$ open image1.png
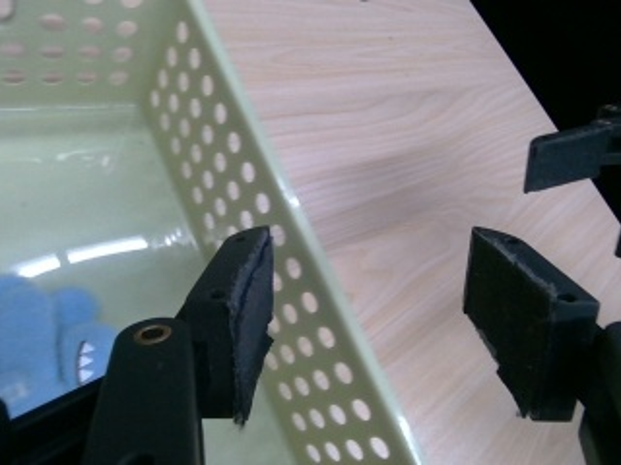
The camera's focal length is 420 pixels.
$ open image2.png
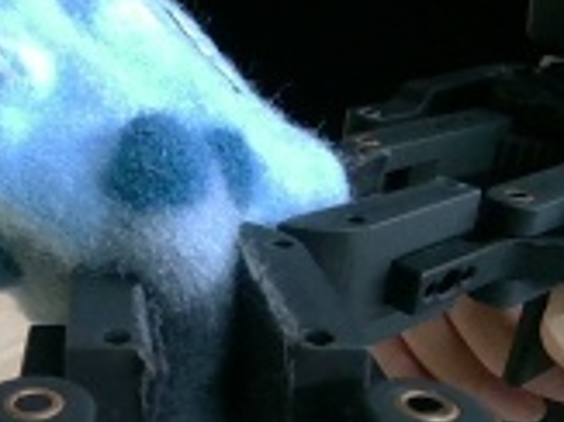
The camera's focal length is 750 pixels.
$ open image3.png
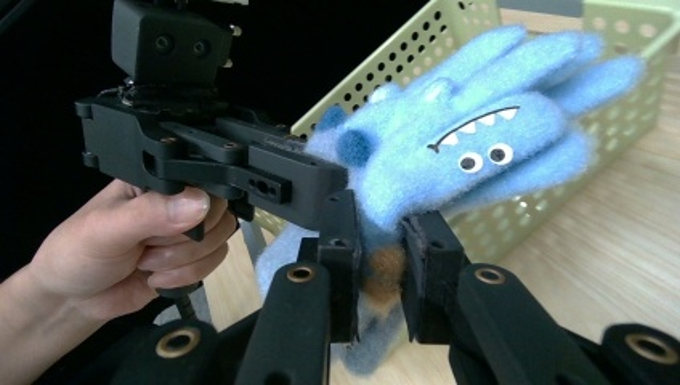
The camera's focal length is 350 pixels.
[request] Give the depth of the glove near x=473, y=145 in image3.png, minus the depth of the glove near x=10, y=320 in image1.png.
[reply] -5.5 cm.
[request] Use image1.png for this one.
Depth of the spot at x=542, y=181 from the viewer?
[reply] ~18.4 cm.
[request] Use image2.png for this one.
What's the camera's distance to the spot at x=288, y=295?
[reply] ~8.3 cm.
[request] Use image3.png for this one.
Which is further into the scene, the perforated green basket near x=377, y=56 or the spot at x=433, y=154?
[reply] The perforated green basket near x=377, y=56.
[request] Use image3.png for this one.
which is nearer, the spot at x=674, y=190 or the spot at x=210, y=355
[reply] The spot at x=210, y=355.
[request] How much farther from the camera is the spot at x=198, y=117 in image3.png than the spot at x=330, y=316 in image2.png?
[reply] 9.2 cm.
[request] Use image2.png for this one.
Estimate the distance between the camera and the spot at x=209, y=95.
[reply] ~11.5 cm.
